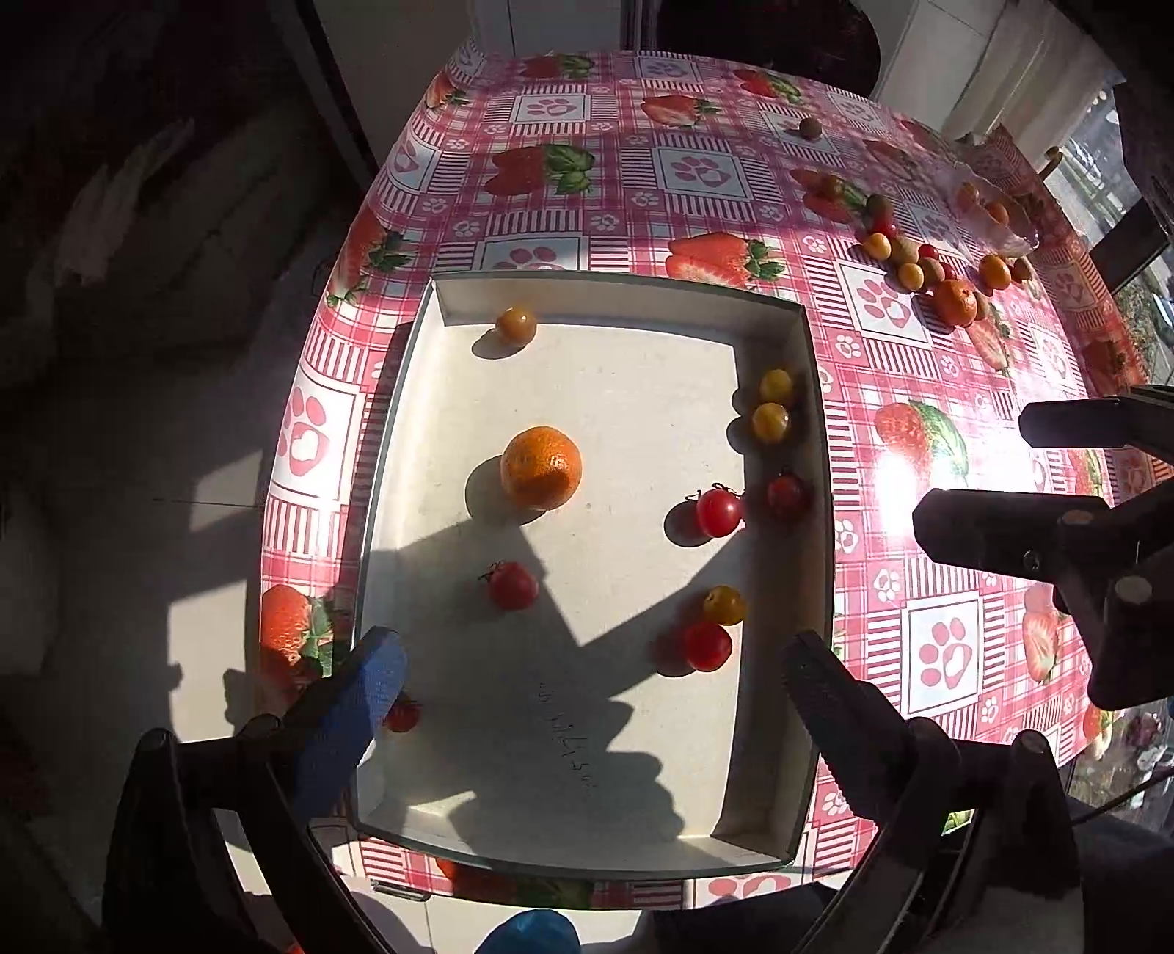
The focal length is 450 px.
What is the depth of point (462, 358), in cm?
24.4
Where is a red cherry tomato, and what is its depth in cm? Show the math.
Pixel: (719, 508)
Endpoints: (719, 484), (719, 536)
Size in the image = 536 - 484 = 52 px
True size ≈ 2.4 cm
Depth = focal length * true size / size in the image = 450 * 2.4 / 52 = 20.8 cm
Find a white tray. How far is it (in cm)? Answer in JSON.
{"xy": [552, 753], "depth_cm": 19.2}
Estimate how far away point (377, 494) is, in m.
0.194
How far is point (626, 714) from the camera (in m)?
0.197
